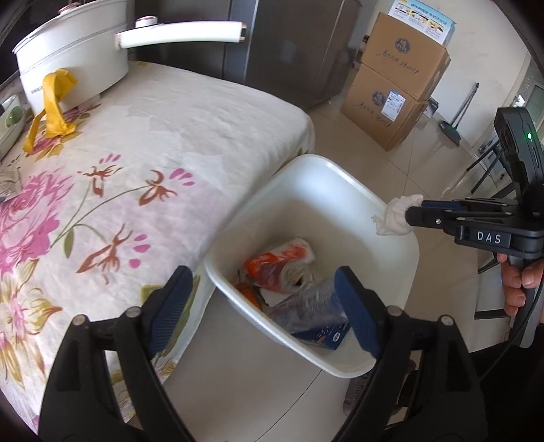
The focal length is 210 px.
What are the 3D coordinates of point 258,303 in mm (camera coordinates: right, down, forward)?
(-8, 175, 384)

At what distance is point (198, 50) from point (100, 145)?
0.398m

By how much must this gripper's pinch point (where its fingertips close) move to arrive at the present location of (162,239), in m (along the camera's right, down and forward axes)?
(-0.069, -0.018, 0.001)

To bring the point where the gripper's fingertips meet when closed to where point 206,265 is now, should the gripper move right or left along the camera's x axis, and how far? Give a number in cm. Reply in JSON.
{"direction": "left", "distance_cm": 4.9}

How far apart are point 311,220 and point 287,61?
0.420 metres

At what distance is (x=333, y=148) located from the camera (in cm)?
73.0

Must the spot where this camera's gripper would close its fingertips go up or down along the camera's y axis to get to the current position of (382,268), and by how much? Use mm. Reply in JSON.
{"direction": "down", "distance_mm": 51}

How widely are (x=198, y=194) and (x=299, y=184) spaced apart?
0.186 m

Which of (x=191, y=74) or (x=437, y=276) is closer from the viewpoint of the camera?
(x=191, y=74)

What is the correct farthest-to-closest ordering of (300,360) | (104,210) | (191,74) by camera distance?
1. (300,360)
2. (191,74)
3. (104,210)

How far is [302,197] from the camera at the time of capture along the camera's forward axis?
33.4 cm

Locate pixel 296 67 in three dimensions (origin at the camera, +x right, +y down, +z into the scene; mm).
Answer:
(98, -425, 494)

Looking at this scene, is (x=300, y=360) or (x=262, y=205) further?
(x=300, y=360)

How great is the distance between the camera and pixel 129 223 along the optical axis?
13.3 centimetres

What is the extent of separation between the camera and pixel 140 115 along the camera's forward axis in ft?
0.674

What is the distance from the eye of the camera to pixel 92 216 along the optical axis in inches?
5.06

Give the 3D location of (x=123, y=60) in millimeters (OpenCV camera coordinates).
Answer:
(-243, -269, 226)

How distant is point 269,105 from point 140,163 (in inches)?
6.91

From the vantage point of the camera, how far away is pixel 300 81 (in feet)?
1.846

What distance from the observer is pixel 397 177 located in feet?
2.418

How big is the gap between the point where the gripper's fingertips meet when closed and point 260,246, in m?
0.269

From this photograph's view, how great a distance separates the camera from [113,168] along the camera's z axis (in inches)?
6.19

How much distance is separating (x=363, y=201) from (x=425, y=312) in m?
0.521

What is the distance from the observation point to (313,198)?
328 millimetres

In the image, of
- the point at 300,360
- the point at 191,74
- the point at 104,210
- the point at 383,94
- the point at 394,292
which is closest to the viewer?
the point at 104,210

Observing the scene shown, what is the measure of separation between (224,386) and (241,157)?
1.350 ft

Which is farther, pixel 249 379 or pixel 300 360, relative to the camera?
pixel 300 360
